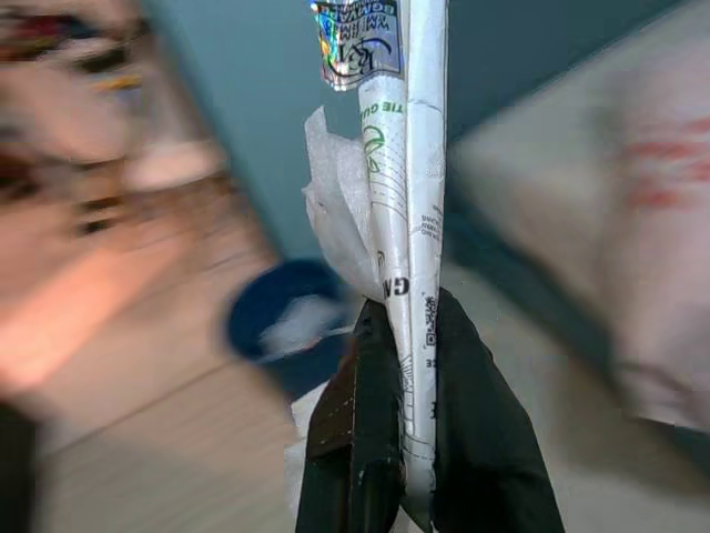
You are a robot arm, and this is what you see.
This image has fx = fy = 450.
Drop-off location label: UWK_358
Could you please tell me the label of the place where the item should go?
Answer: The item should go to the location labelled UWK_358.
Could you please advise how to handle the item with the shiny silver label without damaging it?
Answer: Grip gently; avoid tearing it.
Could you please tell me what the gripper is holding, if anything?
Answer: Long, crumpled white printed packaging.
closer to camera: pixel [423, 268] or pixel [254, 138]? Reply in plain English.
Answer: Pixel [423, 268] and pixel [254, 138] differ in depth, and the closer of them is pixel [423, 268].
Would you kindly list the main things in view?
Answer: Printed white packaging, black gripper, blue bin, pale tiled floor, blue-grey surface, blurry white sack with red print.
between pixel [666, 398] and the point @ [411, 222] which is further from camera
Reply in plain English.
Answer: Between pixel [666, 398] and the point @ [411, 222], the more distant from the lens is pixel [666, 398].
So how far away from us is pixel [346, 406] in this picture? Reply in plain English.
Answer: In this image, the depth of pixel [346, 406] is roughly 0.068 m.
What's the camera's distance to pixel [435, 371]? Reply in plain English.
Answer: From the viewpoint of this photo, pixel [435, 371] is 0.074 m away.
